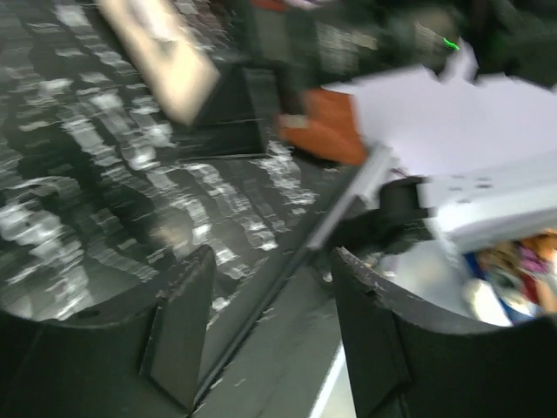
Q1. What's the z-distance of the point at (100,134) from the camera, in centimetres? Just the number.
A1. 35.4

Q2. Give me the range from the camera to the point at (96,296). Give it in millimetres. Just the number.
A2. 298

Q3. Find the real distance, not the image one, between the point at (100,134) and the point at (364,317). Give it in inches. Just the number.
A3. 13.8

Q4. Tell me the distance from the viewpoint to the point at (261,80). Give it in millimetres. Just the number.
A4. 197

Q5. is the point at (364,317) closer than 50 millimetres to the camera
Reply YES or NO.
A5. NO.

